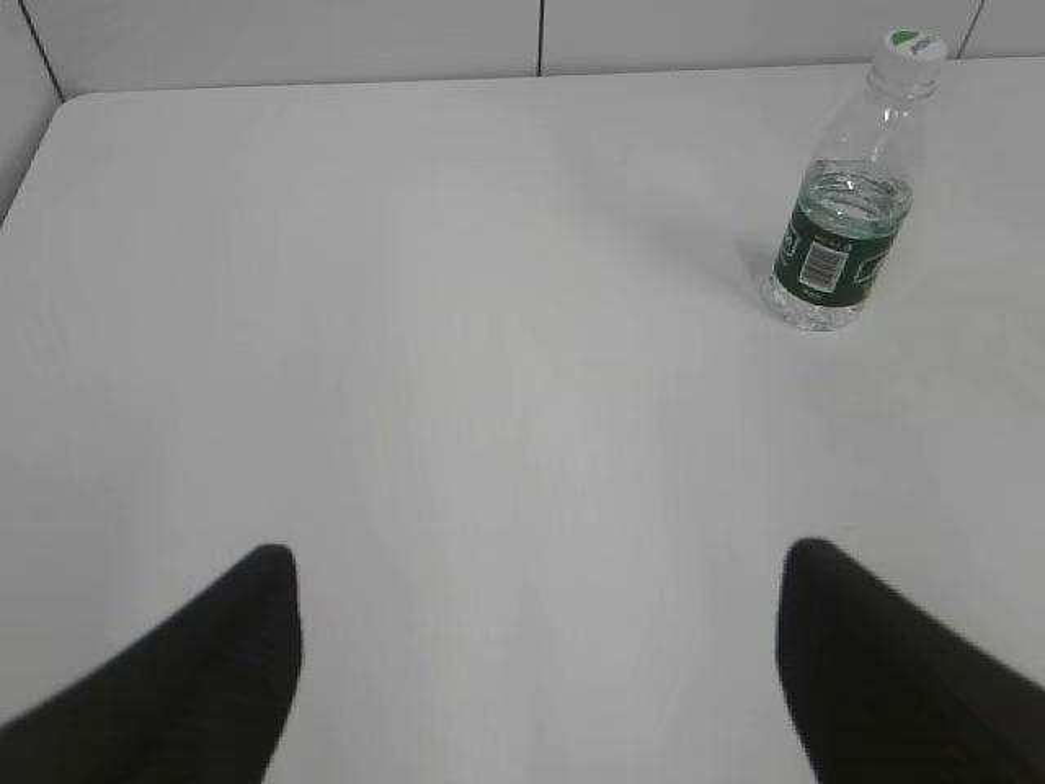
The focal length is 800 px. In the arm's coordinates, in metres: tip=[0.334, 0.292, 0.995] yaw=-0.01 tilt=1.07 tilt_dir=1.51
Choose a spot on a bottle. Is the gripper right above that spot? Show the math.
Bottle: at (841, 231)
Where the gripper would land: below the image
Error right in the image ≈ 0.187 m
Error up in the image ≈ 0.300 m
Image right, in the arm's axes = (cos(yaw), sin(yaw)) = (cos(-0.01), sin(-0.01)) = (1.000, -0.010)
Image up, in the arm's axes = (-sin(yaw), cos(yaw)) = (0.010, 1.000)
Move = error right × image right + error up × image up = 0.187 × (1.000, -0.010) + 0.300 × (0.010, 1.000) = (0.190, 0.298) m
Goal = tip + move = (0.334, 0.292) + (0.190, 0.298) = (0.524, 0.590) m
Length of the move = √(0.190² + 0.298²) = 0.353 m
Lined up (within 0.02 m)? 0.353 ≥ 0.02, so no
